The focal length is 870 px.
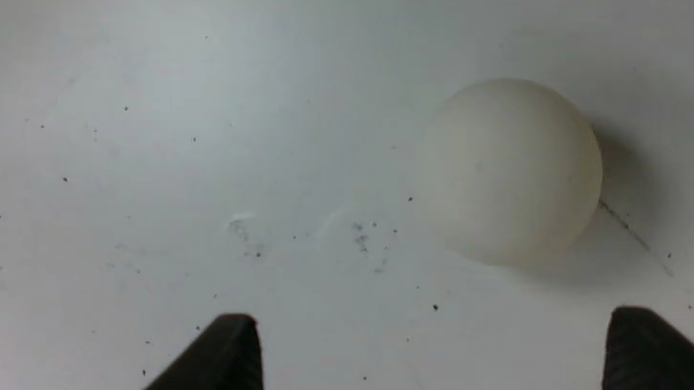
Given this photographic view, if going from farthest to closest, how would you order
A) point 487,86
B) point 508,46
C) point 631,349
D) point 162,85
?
point 162,85, point 508,46, point 487,86, point 631,349

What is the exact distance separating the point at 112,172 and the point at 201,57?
1.47 inches

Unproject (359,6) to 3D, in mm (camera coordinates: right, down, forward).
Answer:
(3, -47, 214)

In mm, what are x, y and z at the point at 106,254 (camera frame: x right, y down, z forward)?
(-61, 15, 225)

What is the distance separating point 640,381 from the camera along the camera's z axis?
0.100 meters

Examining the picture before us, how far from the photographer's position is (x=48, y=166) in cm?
23.2

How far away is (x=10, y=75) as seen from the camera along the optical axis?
237 millimetres

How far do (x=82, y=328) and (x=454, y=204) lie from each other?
107mm

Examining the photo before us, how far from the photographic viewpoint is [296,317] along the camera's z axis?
0.211 m

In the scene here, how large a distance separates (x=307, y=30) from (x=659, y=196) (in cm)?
9.4

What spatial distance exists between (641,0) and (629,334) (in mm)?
117

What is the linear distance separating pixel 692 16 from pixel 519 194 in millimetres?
69

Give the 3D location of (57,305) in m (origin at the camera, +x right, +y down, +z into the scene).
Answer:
(-0.073, 0.028, 0.228)

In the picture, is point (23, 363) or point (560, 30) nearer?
point (560, 30)

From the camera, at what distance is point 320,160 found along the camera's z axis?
0.700 ft

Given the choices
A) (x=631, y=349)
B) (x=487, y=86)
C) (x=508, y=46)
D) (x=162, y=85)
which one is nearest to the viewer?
(x=631, y=349)

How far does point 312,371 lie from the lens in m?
0.209

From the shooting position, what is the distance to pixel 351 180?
0.211 meters

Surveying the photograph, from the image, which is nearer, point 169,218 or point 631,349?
point 631,349

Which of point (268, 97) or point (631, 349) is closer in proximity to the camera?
point (631, 349)

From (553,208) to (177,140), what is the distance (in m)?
0.102

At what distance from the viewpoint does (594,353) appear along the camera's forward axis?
193mm

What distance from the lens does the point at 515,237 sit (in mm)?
169
